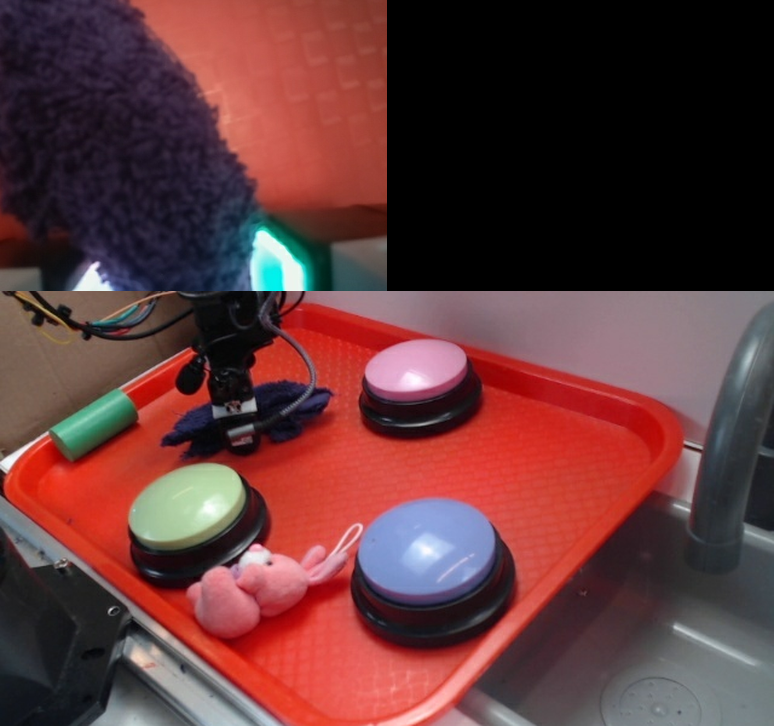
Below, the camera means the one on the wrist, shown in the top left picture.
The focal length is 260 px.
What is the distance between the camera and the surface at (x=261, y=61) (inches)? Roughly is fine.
4 inches
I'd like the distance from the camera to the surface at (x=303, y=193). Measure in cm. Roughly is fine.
10 centimeters
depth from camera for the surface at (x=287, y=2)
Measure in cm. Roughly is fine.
10 centimeters
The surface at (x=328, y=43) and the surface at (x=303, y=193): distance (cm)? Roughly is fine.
6 centimeters
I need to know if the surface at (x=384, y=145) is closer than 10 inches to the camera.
yes
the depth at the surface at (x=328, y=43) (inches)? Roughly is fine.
4 inches
